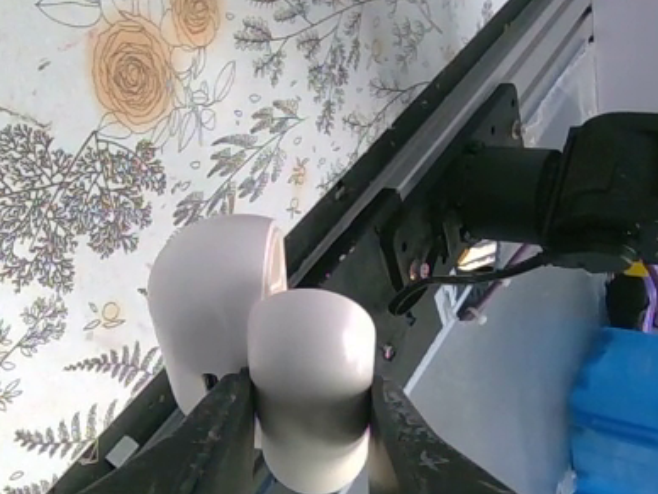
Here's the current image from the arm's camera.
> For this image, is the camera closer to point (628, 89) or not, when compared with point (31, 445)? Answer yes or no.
No.
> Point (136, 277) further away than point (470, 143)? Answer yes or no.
No.
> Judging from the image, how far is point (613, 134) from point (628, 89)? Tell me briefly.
Best guess: 356 mm.
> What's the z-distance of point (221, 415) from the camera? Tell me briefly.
Around 113 mm.
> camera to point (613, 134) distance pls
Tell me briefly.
Depth: 426 mm.
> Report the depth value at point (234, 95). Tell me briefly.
Roughly 324 mm.
